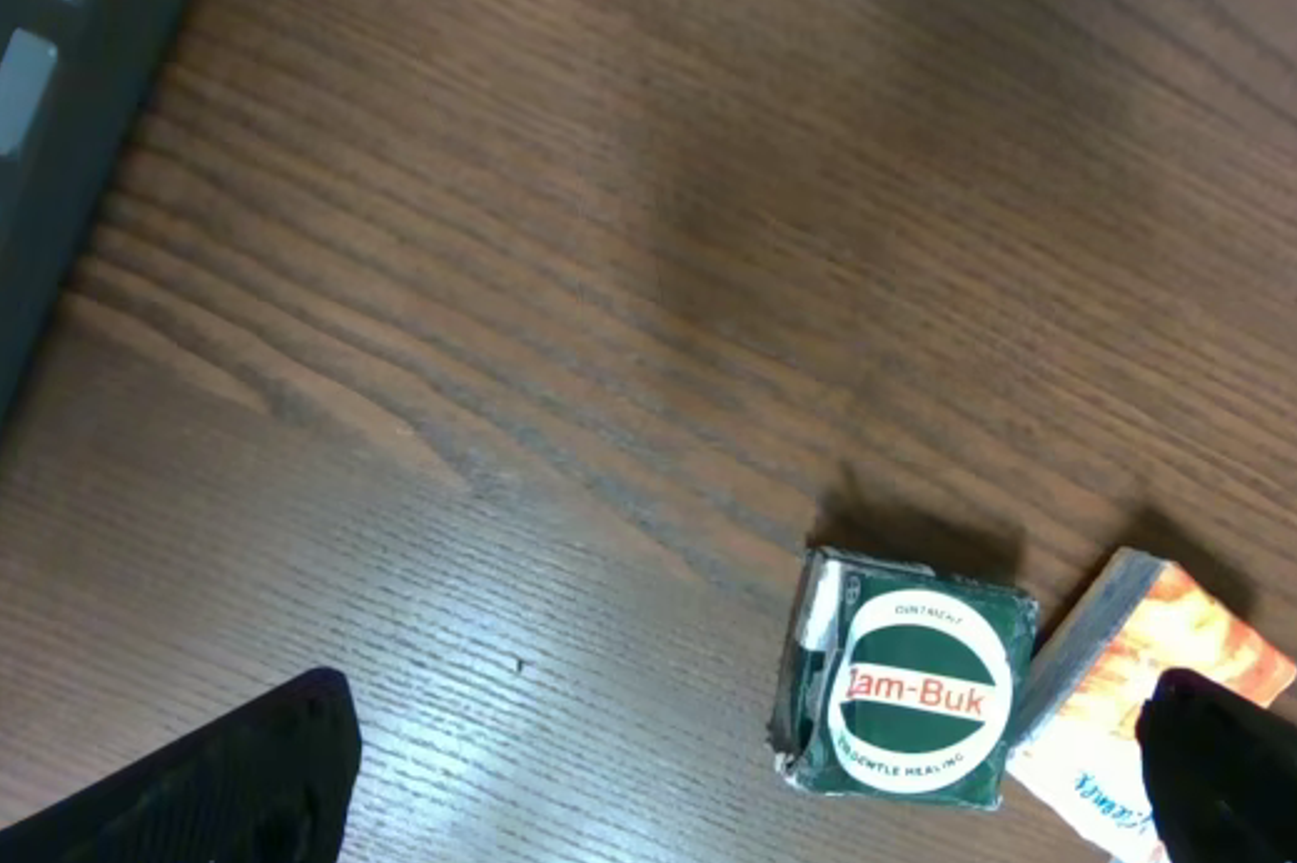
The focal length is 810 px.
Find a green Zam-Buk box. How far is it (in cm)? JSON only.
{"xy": [904, 667], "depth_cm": 21.4}
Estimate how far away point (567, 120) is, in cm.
22.9
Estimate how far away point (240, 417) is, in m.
0.226
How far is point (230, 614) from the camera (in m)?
0.228
